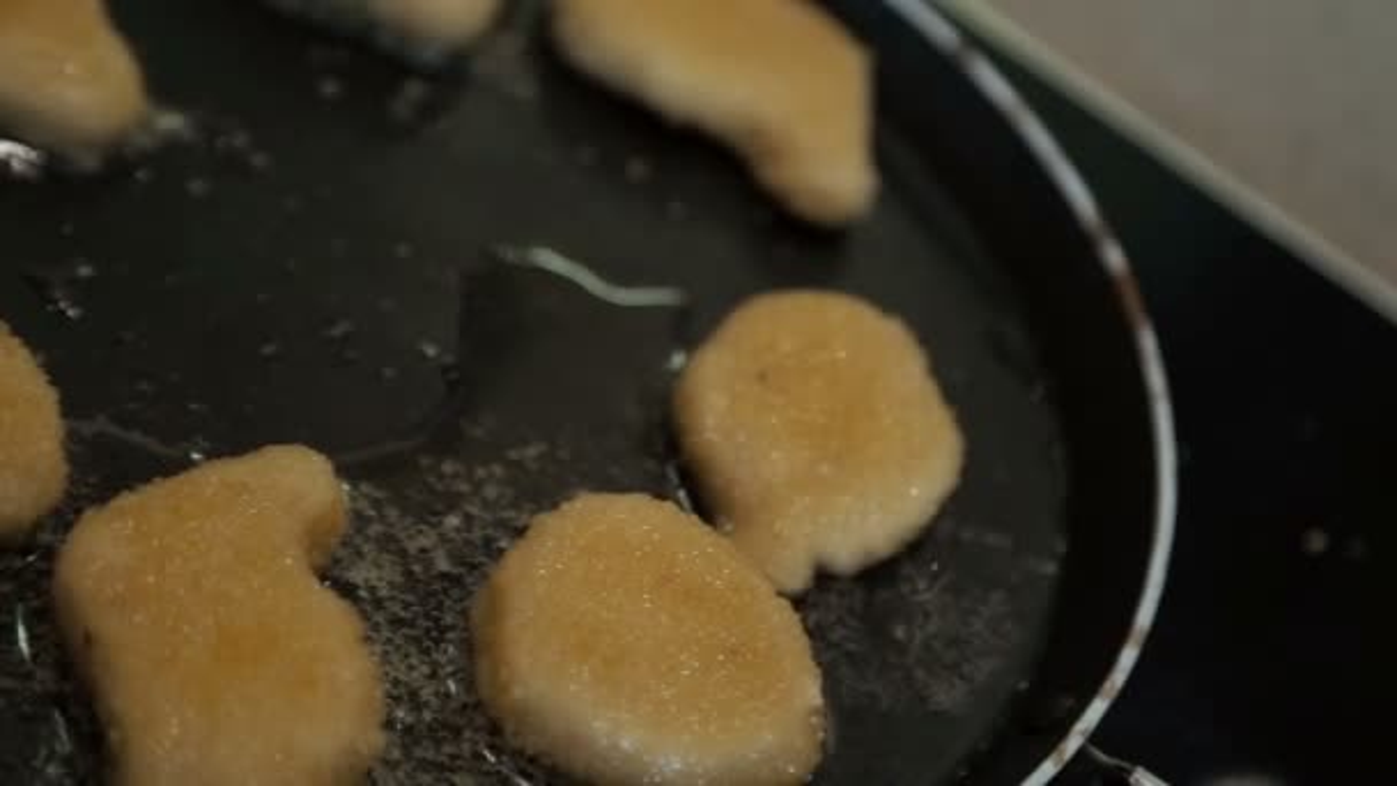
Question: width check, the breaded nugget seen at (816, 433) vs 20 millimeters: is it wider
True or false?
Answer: True.

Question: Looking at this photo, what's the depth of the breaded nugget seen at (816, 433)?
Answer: Approximately 409 millimeters.

